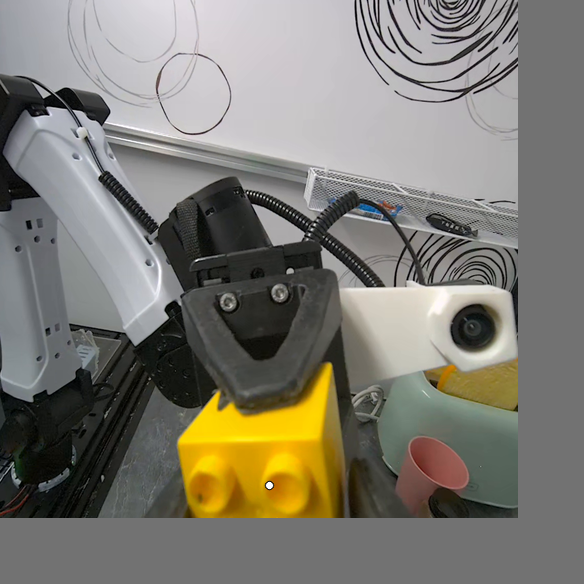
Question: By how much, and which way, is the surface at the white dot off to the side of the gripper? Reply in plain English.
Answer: I'd say 0.2 centimeters left.

